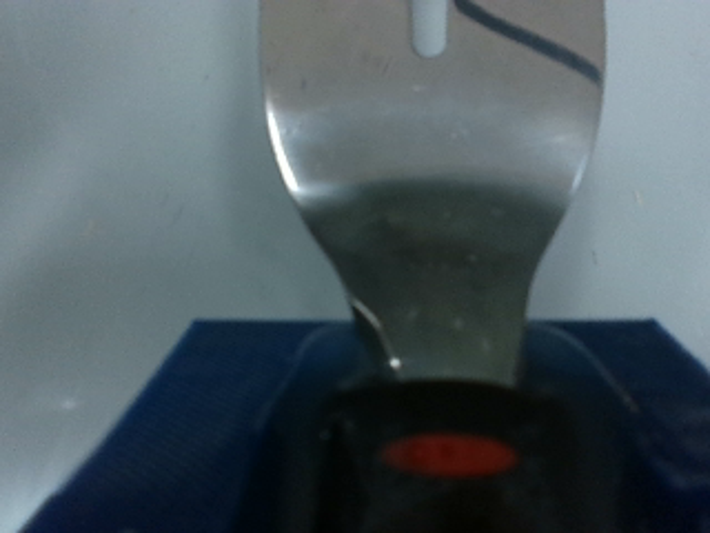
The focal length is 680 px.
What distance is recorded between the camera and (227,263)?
13.3 centimetres

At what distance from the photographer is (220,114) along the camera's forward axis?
14.5 centimetres

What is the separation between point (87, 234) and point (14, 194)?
1.7 cm

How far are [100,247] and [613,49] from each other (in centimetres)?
12.1

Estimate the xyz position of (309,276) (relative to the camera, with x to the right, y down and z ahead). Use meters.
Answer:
(-0.011, 0.002, 0.133)

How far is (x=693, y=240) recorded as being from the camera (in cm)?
14.2

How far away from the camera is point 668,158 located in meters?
0.149

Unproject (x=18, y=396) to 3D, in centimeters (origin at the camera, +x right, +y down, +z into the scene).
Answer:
(-6.2, 2.3, 12.2)

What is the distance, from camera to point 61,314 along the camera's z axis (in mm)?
128

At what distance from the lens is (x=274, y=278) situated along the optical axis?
0.436 feet

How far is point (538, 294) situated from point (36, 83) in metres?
0.114

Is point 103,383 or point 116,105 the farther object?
point 116,105

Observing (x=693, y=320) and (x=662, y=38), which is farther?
(x=662, y=38)

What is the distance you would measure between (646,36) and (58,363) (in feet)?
0.477

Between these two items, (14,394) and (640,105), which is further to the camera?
(640,105)

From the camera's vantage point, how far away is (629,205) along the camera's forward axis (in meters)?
0.144

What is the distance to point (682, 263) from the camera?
0.140 metres

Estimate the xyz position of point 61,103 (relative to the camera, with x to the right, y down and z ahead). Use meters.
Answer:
(-0.064, -0.034, 0.144)

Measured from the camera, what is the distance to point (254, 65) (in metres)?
0.150

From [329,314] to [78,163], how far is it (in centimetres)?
6.0
